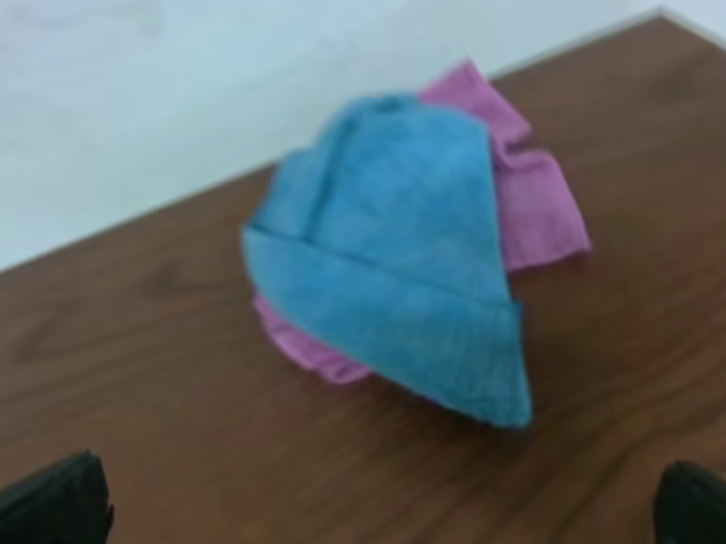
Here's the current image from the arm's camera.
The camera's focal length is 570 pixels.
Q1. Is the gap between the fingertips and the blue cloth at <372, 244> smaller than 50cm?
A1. Yes.

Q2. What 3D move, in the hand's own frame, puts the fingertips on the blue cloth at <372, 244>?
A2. 0.4cm to the left, 3.4cm down and 22.8cm forward.

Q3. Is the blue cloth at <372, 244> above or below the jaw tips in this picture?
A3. Above.

